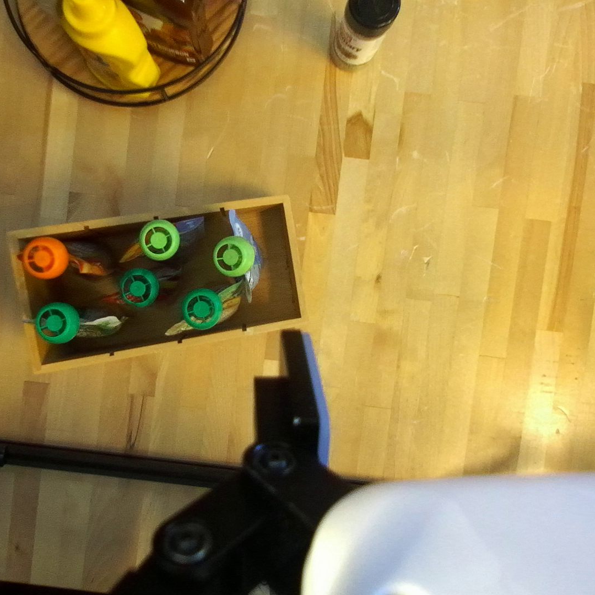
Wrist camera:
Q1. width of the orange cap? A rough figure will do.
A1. Around 3 centimeters

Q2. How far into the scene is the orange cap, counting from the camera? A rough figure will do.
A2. Around 45 centimeters

